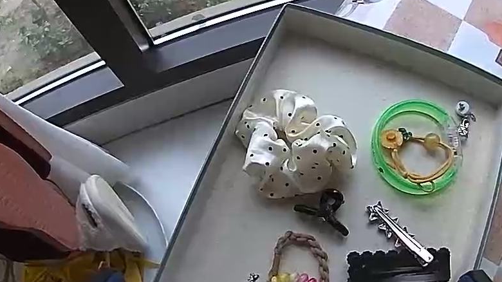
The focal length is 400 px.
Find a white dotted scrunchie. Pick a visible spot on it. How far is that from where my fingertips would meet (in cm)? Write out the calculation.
Where the fingertips would meet: at (290, 262), depth ≈ 13.1 cm
White dotted scrunchie: at (295, 147), depth ≈ 27.3 cm
Forward = object depth − fingertip depth = 27.3 − 13.1 = 14.2 cm
Right of the fingertips ≈ 0.3 cm
Down from the fingertips ≈ -4.3 cm
Distance = √(forward² + right² + down²) = √(14.2² + 0.3² + (-4.3)²) = 14.8 cm
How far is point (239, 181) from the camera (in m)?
0.31
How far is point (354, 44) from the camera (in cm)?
33.3
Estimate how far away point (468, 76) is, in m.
0.31
